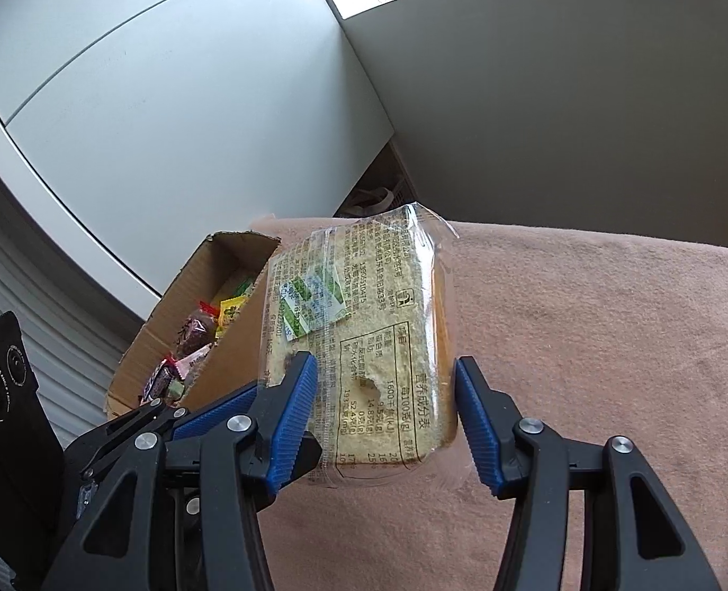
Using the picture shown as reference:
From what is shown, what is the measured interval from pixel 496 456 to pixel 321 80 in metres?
0.659

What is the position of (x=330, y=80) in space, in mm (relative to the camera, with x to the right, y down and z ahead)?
(-73, -424, 544)

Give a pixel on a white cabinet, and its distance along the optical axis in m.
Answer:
(168,130), 0.346 m

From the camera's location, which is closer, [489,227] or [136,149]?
[489,227]

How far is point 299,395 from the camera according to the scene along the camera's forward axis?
9.6cm

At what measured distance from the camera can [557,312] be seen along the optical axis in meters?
0.193

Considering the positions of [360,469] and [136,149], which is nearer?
[360,469]

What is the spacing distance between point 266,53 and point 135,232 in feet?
1.186

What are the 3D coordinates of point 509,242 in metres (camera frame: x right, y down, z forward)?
(0.117, -0.042, 0.242)

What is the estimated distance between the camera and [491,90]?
0.515 metres

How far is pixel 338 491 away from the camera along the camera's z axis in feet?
0.623

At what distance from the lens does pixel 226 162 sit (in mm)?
432

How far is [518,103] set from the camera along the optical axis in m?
0.511

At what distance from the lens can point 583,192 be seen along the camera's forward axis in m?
0.587

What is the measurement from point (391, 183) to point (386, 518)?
80.4cm

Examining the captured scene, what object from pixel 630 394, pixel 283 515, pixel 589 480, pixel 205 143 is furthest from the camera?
pixel 205 143

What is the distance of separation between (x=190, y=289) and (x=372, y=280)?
12.80 inches

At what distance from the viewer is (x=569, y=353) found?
174 mm
